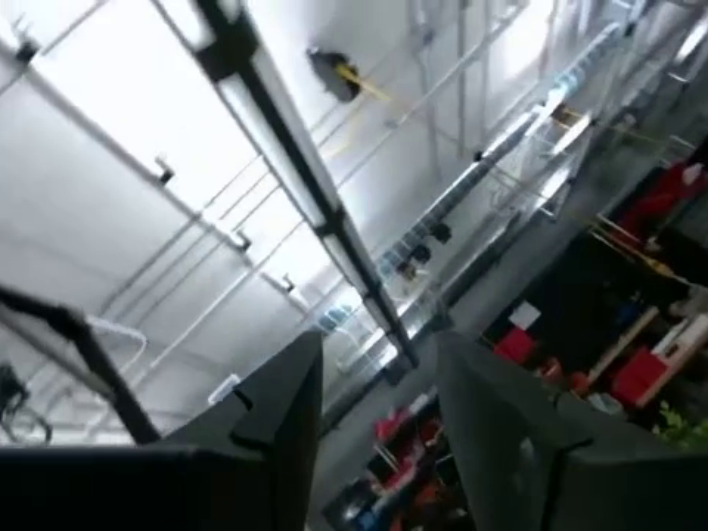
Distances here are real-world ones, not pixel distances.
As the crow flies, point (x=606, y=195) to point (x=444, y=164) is 211 centimetres.
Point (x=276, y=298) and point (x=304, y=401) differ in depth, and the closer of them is point (x=304, y=401).
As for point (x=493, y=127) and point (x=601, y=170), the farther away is point (x=601, y=170).
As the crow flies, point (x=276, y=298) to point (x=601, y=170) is 401 centimetres.
